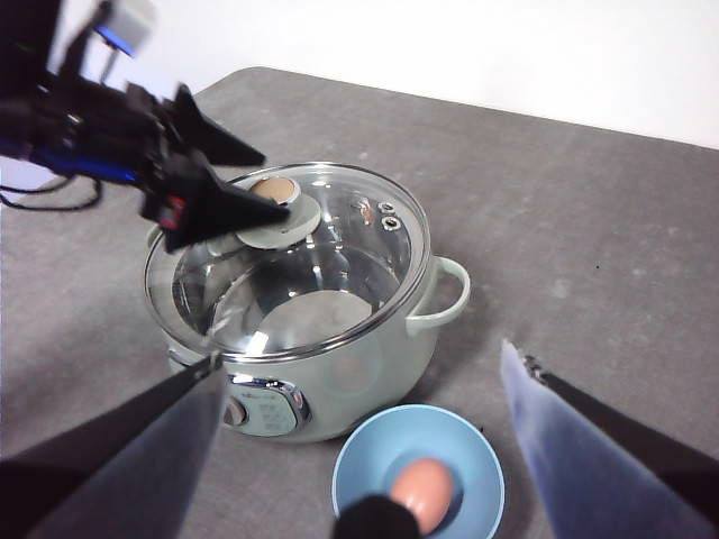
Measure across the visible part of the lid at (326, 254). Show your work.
True size ≈ 23.6 cm
Edges: (145, 287), (428, 237)
Size in pixels = √((428 − 145)² + (287 − 237)²) = 287 px
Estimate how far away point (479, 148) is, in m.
0.751
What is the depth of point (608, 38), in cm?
67.5
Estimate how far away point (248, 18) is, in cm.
100.6
